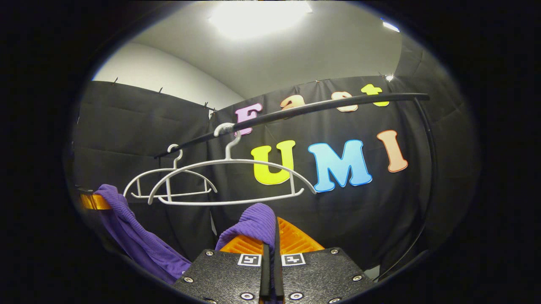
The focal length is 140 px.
Query: Is the distance from the camera to the surface at x=189, y=81 greater than the distance to the rail near x=304, y=111? Return a boolean.
Result: true
Query: Can you tell how far the surface at x=159, y=141 is from the camera in meters?
Result: approx. 0.769 m
Query: Of the two, the surface at x=180, y=215 and the surface at x=263, y=110, which is closest to the camera?
Result: the surface at x=180, y=215
Query: i need the depth for the surface at x=228, y=55
Answer in meters.
Result: approx. 1.645 m
